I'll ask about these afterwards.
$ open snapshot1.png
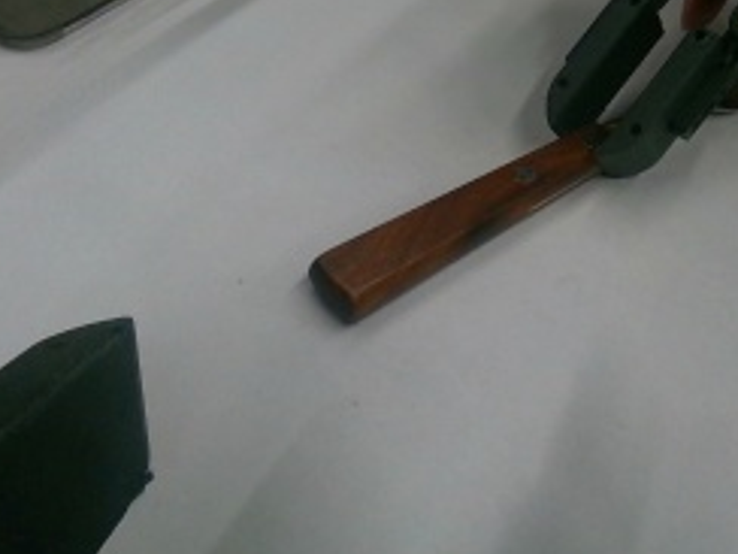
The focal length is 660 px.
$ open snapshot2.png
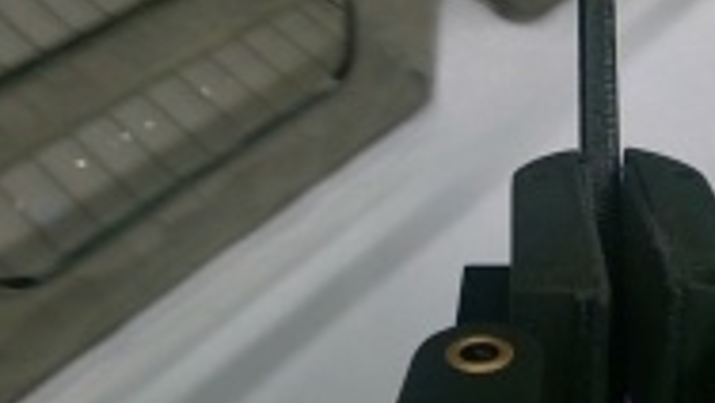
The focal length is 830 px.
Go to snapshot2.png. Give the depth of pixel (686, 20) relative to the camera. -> approximately 24.7cm
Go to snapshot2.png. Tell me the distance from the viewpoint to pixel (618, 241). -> approximately 9.8cm
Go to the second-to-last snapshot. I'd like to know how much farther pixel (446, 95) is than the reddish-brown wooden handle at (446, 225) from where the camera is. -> approximately 4.6cm
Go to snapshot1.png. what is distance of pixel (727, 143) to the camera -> approximately 20.1cm
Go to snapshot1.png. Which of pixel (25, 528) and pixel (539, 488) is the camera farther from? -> pixel (539, 488)
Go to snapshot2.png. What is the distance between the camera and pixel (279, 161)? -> approximately 19.6cm
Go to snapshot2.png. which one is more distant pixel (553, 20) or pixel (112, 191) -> pixel (553, 20)
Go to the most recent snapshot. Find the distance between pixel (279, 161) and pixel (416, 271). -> approximately 4.1cm
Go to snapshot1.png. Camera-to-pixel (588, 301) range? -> approximately 15.7cm
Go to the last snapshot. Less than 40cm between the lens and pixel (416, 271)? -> yes
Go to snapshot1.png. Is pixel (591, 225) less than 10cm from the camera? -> no
